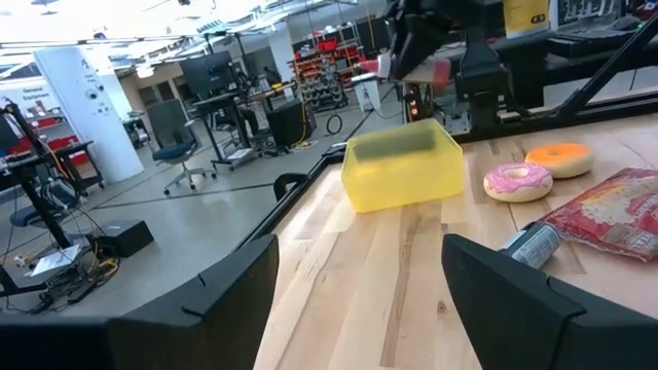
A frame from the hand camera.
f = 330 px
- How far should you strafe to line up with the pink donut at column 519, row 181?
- 23.6 centimeters right.
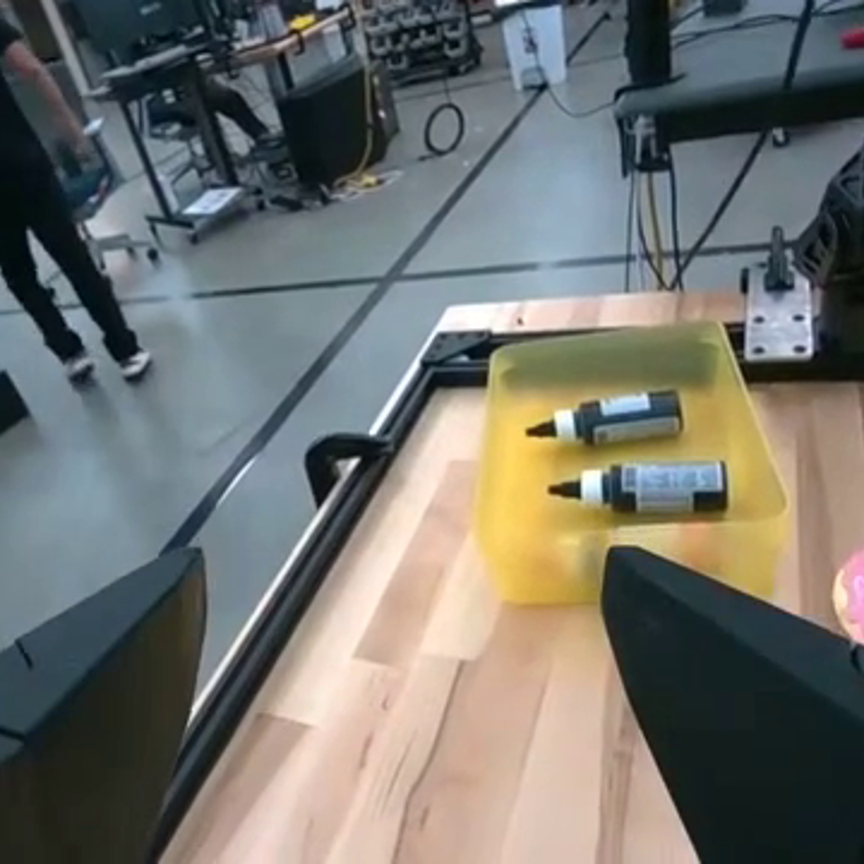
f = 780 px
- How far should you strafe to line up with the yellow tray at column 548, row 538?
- 12.0 centimeters right.
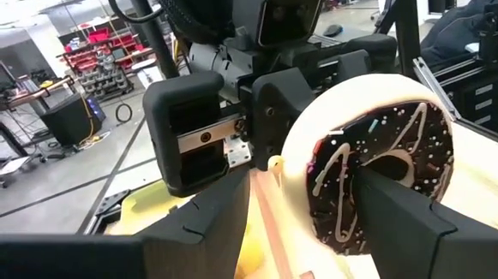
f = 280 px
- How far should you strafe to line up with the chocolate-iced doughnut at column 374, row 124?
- 2.1 centimeters right.
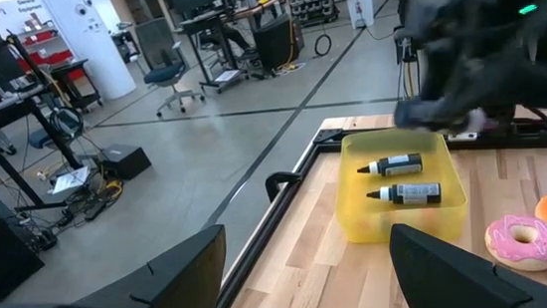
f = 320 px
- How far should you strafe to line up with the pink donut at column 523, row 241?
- 31.1 centimeters right.
